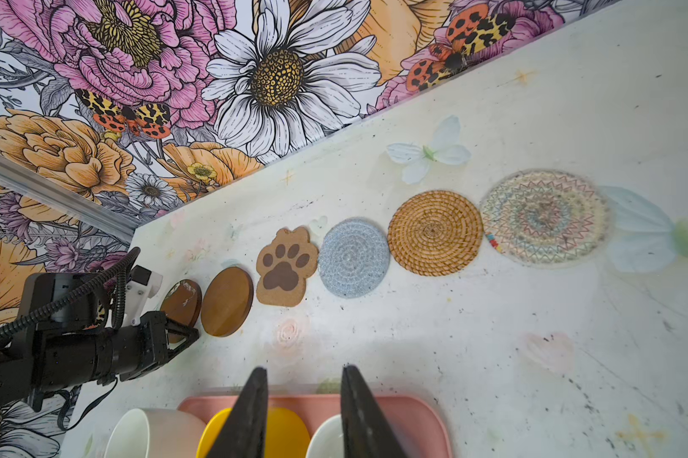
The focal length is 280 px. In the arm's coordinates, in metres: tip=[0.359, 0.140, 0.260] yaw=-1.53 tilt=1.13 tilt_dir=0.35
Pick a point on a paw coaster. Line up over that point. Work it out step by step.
Paw coaster: at (286, 266)
Spot straight below the gripper: (438, 402)
Error right in the picture ≈ -0.180 m
Error up in the picture ≈ 0.173 m
Picture right, in the arm's axes = (cos(yaw), sin(yaw)) = (cos(-1.53), sin(-1.53)) = (0.041, -0.999)
Picture up, in the arm's axes = (-sin(yaw), cos(yaw)) = (0.999, 0.041)
Move = error right · picture right + error up · picture up = -0.180 · (0.041, -0.999) + 0.173 · (0.999, 0.041) = (0.165, 0.187) m
New position = tip + move = (0.359, 0.140) + (0.165, 0.187) = (0.524, 0.327) m
Length of the move = √(0.165² + 0.187²) = 0.249 m
Already lined up (within 0.02 m)? 0.249 ≥ 0.02, so no
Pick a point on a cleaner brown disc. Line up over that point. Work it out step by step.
Cleaner brown disc: at (227, 301)
Spot straight below the gripper: (438, 402)
Error right in the picture ≈ -0.297 m
Error up in the picture ≈ 0.142 m
Picture right, in the arm's axes = (cos(yaw), sin(yaw)) = (cos(-1.53), sin(-1.53)) = (0.041, -0.999)
Picture up, in the arm's axes = (-sin(yaw), cos(yaw)) = (0.999, 0.041)
Move = error right · picture right + error up · picture up = -0.297 · (0.041, -0.999) + 0.142 · (0.999, 0.041) = (0.130, 0.303) m
New position = tip + move = (0.359, 0.140) + (0.130, 0.303) = (0.489, 0.443) m
Length of the move = √(0.130² + 0.303²) = 0.330 m
Already lined up (within 0.02 m)? 0.330 ≥ 0.02, so no
